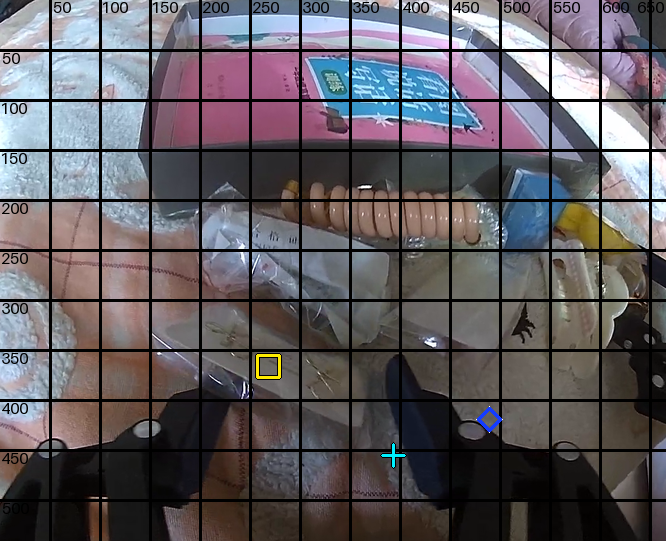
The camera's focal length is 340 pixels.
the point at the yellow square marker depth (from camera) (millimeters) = 101
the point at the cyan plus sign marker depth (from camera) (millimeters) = 109
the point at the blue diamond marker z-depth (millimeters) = 120
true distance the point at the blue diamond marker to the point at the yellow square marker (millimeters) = 91
